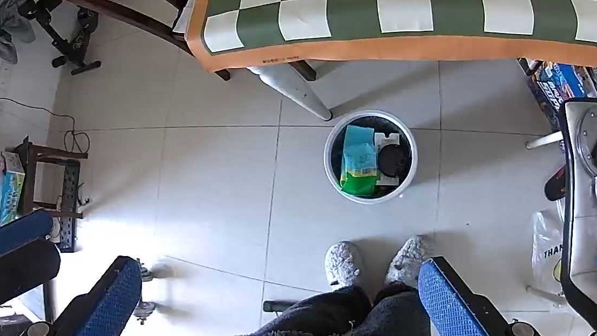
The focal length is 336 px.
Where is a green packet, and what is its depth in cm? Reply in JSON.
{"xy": [359, 161], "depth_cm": 85.8}
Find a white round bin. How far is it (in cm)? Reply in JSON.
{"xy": [328, 157], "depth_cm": 90.0}
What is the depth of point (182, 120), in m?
1.482
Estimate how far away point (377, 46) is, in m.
0.456
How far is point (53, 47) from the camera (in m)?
1.853
